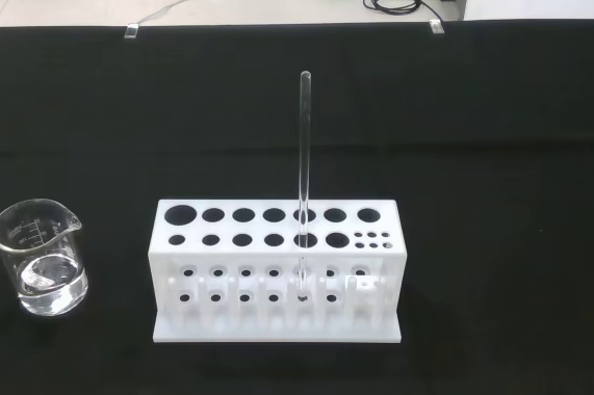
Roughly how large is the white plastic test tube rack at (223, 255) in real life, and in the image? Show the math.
Real size ≈ 22.7 cm
Edges: (151, 270), (403, 270)
Size in the image = 403 - 151 = 252 px
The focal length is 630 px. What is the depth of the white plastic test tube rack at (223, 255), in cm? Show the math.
Distance from the camera = focal length · real size / size in the image = 630 · 22.7 / 252 = 56.8 cm
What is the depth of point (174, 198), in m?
0.74
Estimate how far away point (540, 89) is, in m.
0.91
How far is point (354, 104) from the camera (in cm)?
88.6
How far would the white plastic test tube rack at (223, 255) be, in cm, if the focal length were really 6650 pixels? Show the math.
Distance from the camera = focal length · real size / size in the image = 6650 · 22.7 / 252 = 599.0 cm
